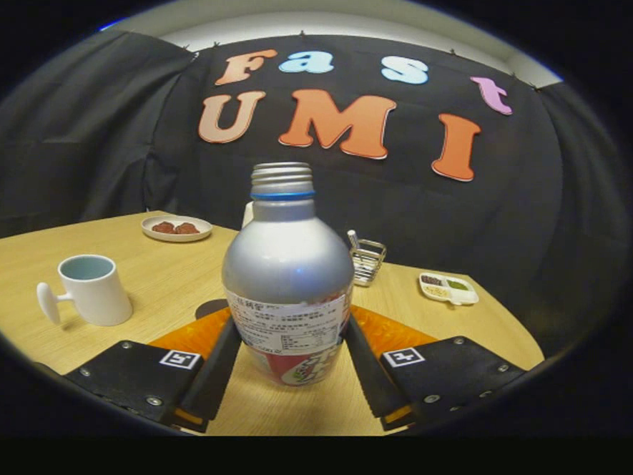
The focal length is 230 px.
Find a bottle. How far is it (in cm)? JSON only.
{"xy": [287, 266], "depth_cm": 9.3}
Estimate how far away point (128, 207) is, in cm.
84.7
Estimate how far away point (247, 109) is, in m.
0.809
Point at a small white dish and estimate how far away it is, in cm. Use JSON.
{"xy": [175, 237], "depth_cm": 55.3}
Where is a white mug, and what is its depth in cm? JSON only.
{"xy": [96, 293], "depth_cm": 18.6}
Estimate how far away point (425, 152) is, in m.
0.649
